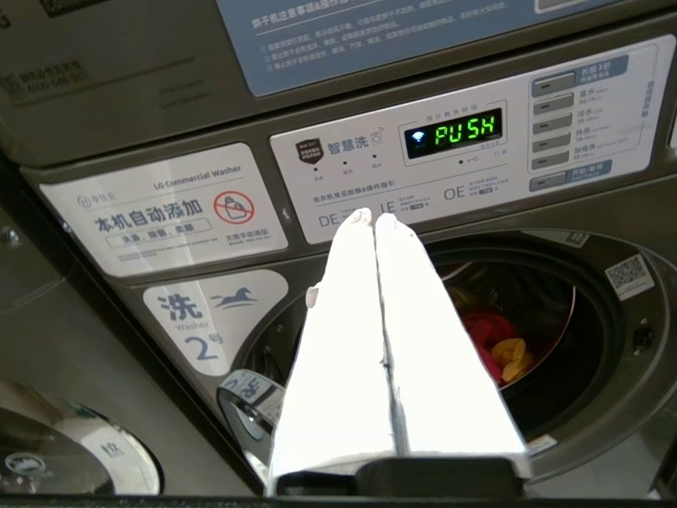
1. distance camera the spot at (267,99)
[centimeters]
31
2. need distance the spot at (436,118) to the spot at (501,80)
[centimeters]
5
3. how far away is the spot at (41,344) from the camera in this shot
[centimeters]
50
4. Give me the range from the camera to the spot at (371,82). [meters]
0.30
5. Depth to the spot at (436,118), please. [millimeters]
318
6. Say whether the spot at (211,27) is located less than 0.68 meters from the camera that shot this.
Yes.
